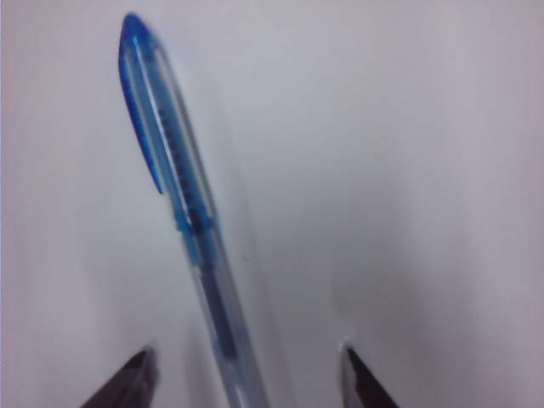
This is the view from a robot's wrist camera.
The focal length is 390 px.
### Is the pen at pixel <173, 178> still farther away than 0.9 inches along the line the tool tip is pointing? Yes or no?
Yes.

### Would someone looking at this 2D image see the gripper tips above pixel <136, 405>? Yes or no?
Yes.

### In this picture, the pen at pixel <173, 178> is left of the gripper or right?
Left.

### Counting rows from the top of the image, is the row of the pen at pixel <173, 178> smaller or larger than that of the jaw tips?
Smaller.

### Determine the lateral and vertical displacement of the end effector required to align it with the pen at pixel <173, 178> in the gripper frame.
1.0 inches to the left / 0.8 inches up.

